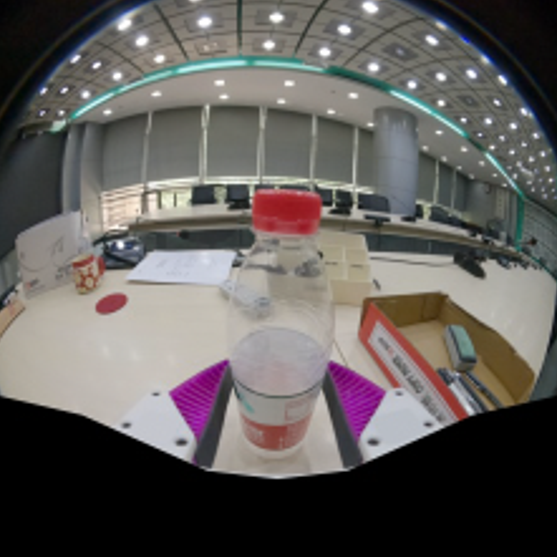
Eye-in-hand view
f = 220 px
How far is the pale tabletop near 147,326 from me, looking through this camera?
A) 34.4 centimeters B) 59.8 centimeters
A
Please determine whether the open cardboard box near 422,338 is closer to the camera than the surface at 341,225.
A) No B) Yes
B
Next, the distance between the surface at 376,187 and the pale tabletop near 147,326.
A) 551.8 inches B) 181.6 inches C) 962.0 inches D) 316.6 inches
B
